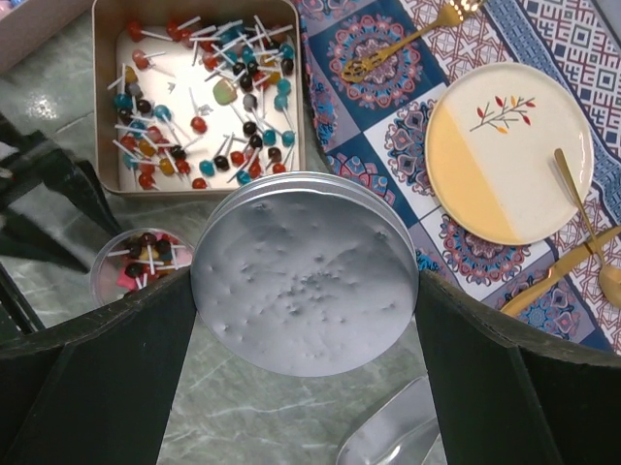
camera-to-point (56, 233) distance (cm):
37.3
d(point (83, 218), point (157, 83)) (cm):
15.5
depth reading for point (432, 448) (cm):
41.3
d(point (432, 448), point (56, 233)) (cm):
45.1
